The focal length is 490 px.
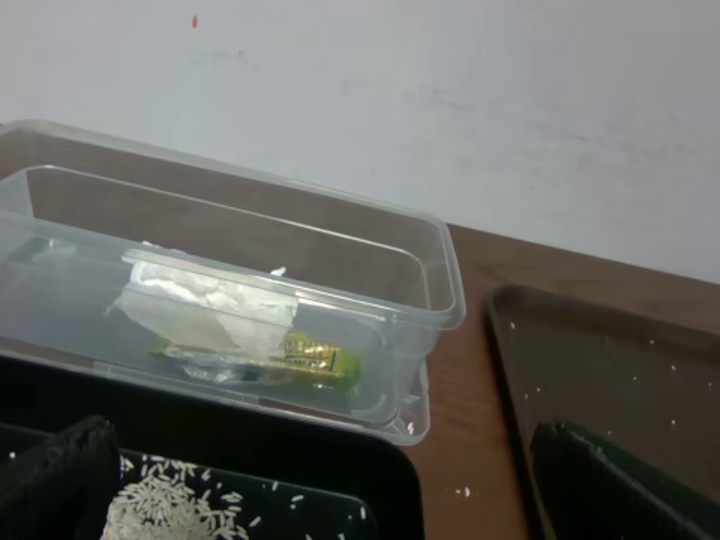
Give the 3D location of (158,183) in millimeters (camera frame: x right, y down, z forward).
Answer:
(-156, -67, 366)

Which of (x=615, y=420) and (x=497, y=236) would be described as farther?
(x=497, y=236)

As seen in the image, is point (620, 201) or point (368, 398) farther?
point (620, 201)

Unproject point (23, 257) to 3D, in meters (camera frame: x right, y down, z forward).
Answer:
(-0.191, -0.007, 0.261)

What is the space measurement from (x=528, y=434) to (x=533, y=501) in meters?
0.055

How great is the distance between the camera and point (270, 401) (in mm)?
308

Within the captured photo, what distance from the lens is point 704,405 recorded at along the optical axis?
0.421m

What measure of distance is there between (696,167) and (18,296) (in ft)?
2.292

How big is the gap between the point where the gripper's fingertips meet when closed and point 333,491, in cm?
19.3

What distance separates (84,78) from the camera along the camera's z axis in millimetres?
555

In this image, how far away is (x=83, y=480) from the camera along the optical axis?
0.083 m

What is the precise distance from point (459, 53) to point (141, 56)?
360mm

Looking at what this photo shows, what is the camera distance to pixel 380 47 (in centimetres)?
53.6

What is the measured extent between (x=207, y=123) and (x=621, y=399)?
516 millimetres

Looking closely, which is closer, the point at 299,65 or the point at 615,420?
the point at 615,420

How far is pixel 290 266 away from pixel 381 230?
0.267 feet

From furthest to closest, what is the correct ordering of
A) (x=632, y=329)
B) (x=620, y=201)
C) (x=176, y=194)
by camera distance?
(x=620, y=201), (x=632, y=329), (x=176, y=194)

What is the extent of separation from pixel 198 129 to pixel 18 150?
27.4 cm

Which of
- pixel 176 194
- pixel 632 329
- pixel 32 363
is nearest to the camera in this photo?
pixel 32 363

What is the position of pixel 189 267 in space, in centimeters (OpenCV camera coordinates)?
(-9.0, -0.1, 25.2)

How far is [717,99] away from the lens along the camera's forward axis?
56.4cm

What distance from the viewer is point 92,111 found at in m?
0.574

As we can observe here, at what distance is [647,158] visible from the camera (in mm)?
596

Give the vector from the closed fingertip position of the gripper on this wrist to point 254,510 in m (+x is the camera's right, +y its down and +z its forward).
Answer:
(-0.047, 0.090, 0.152)

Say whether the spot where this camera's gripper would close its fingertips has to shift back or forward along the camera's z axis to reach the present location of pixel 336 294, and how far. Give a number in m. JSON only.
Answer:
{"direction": "forward", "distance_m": 0.163}

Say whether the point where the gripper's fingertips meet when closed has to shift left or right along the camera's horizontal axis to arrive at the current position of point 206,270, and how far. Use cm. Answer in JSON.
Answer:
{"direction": "left", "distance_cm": 7.4}

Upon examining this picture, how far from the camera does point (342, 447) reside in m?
0.255
